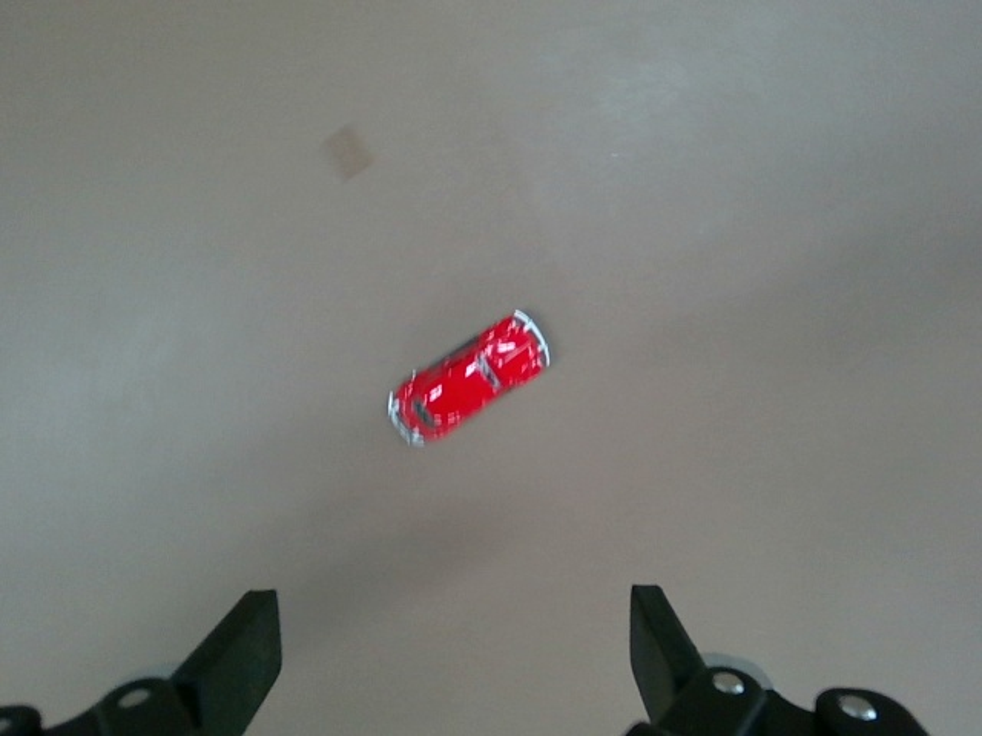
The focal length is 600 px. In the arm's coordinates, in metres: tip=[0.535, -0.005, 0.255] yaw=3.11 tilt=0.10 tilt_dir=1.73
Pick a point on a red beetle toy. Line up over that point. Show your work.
Red beetle toy: at (470, 379)
Going straight down, the gripper lands at: (473, 398)
Offset right in the image ≈ -0.001 m
Offset up in the image ≈ 0.014 m
Image right, in the arm's axes = (cos(yaw), sin(yaw)) = (cos(3.11), sin(3.11)) = (-1.000, 0.032)
Image up, in the arm's axes = (-sin(yaw), cos(yaw)) = (-0.032, -1.000)
Move = offset right × image right + offset up × image up = -0.001 × (-1.000, 0.032) + 0.014 × (-0.032, -1.000) = (0.001, -0.014) m
New position = tip + move = (0.535, -0.005) + (0.001, -0.014) = (0.536, -0.019) m
Length of the move = √(0.001² + (-0.014)²) = 0.014 m
Already lined up (within 0.02 m)? 0.014 < 0.02, so yes
